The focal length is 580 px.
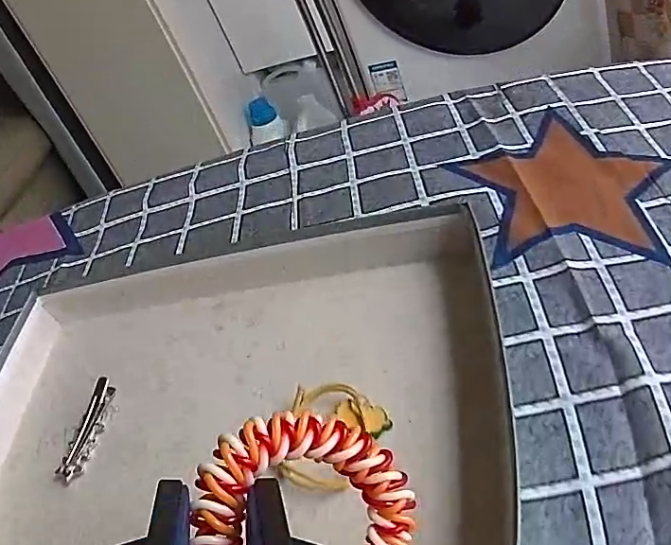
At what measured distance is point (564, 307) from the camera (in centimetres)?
27.8

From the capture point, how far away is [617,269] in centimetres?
28.5

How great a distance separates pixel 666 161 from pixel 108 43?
0.949 metres

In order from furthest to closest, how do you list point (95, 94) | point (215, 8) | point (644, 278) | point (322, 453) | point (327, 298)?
point (215, 8)
point (95, 94)
point (327, 298)
point (644, 278)
point (322, 453)

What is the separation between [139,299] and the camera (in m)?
0.361

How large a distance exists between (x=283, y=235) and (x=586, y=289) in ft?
0.552

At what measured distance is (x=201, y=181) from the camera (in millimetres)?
465

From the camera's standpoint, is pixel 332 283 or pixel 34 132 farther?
pixel 34 132

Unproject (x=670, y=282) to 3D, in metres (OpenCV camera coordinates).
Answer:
(0.177, -0.001, 0.269)

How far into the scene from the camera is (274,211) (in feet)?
1.333

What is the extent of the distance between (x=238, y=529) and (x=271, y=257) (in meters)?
0.235

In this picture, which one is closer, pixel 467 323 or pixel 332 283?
pixel 467 323

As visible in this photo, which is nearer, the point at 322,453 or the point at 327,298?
the point at 322,453

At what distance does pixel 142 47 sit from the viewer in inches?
38.19

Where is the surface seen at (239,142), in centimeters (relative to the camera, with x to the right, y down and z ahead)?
(-19.5, -27.9, 121.1)

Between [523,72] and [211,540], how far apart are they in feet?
4.364

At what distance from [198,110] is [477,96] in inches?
29.40

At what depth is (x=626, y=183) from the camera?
1.083 ft

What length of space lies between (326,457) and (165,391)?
0.202 meters

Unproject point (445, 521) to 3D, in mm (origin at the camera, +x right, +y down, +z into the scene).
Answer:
(47, 96, 214)

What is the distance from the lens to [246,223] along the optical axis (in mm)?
406

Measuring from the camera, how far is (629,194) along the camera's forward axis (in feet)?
1.058

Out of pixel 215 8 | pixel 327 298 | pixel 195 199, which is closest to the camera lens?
pixel 327 298
